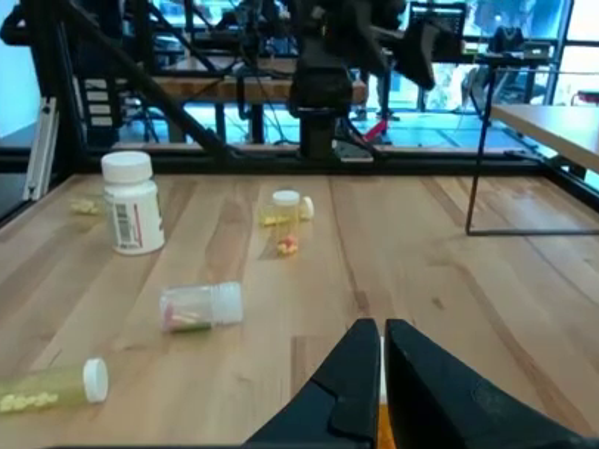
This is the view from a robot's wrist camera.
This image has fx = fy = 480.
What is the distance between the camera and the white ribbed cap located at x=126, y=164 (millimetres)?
~446 mm.
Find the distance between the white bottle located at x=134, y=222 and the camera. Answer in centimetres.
~46.7 cm.
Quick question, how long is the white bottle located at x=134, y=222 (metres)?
~0.101 m.
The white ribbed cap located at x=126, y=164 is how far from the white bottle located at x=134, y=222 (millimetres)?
~57 mm.
